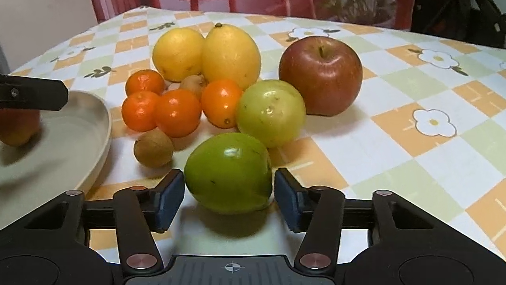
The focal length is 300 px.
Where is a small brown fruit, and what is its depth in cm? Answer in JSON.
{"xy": [154, 147], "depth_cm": 19.1}
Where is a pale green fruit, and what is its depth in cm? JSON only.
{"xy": [270, 114], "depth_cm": 18.3}
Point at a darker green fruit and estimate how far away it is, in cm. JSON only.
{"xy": [229, 173], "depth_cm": 13.0}
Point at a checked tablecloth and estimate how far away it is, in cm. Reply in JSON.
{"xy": [440, 153], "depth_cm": 17.0}
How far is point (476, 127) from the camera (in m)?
0.182
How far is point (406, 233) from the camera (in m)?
0.059
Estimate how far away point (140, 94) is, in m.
0.238
